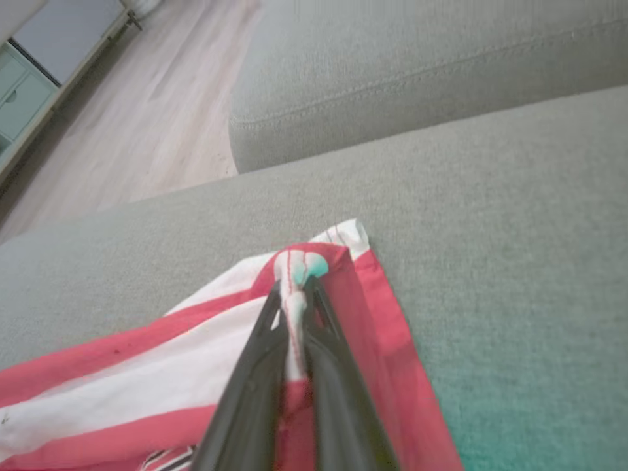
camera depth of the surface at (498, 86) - 11.4 inches
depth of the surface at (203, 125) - 45.3 inches
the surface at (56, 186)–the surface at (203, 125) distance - 35.1 inches
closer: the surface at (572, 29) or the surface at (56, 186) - the surface at (572, 29)
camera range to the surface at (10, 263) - 13.3 inches
